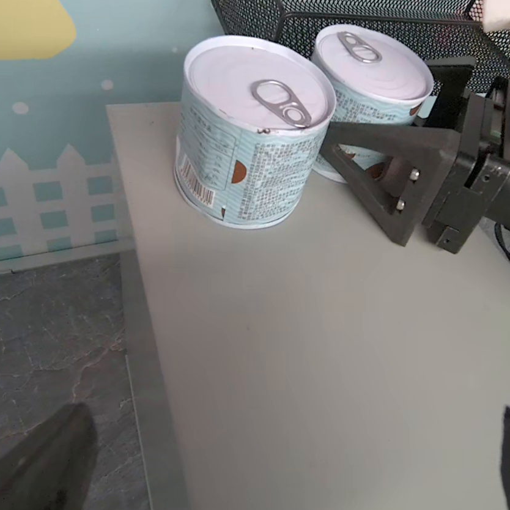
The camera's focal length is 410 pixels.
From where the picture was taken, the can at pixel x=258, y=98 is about 19.0 cm away.
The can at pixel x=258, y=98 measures 6.7 cm across.
